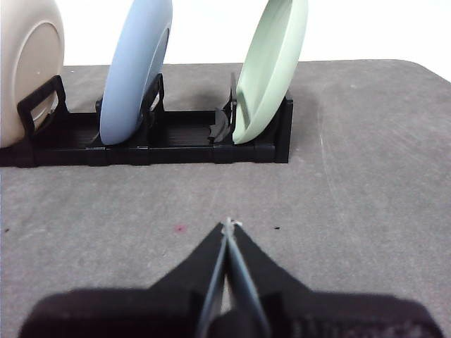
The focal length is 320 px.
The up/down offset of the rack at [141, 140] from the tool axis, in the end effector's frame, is 1.3 inches down.
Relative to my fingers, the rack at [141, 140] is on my left.
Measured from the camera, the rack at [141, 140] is 14.6 inches away.
